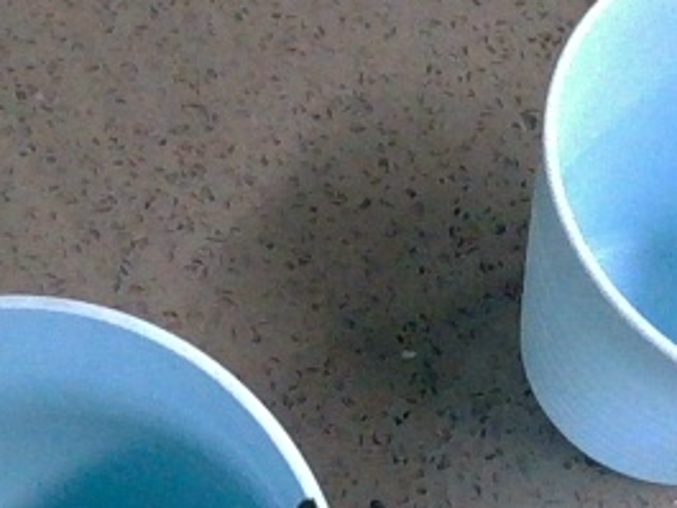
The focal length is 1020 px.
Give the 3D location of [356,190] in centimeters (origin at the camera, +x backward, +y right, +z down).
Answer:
(-23.4, 0.4, -1.4)

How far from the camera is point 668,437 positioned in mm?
161

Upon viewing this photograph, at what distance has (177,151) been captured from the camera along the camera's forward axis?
0.238m

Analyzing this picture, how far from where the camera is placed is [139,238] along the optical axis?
229 millimetres

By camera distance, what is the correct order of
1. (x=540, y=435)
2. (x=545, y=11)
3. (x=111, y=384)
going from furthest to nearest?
(x=545, y=11) → (x=540, y=435) → (x=111, y=384)

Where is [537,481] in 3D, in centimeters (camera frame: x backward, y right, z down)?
(-20.7, 4.0, 4.6)

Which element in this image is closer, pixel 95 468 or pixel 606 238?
pixel 95 468

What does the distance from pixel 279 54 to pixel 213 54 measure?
1.6cm

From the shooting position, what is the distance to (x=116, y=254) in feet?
0.745

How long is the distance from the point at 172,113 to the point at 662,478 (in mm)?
134

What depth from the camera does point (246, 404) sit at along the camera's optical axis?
0.100 m

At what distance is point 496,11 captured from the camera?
0.254 m

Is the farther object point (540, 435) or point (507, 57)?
point (507, 57)

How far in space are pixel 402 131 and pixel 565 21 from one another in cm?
5.0

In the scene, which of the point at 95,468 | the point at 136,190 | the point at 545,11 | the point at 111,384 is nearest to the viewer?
the point at 111,384

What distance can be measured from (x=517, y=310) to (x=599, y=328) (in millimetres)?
78

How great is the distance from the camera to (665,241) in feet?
0.721

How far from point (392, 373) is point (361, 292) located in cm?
2.0

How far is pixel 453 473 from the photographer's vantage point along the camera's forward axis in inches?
8.17

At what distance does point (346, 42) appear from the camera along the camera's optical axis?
0.823ft

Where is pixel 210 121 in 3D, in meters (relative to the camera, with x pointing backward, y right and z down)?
(-0.242, -0.030, -0.031)
